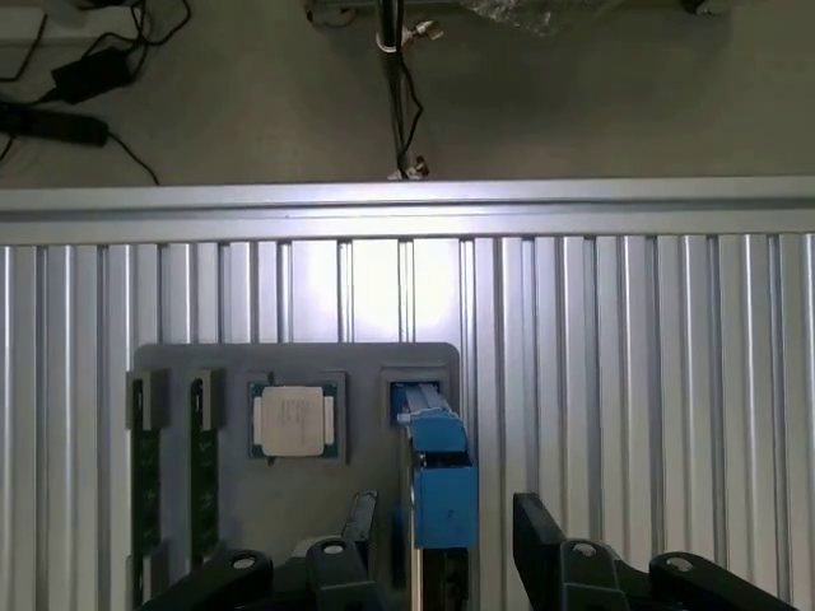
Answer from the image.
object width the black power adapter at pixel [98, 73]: 89 millimetres
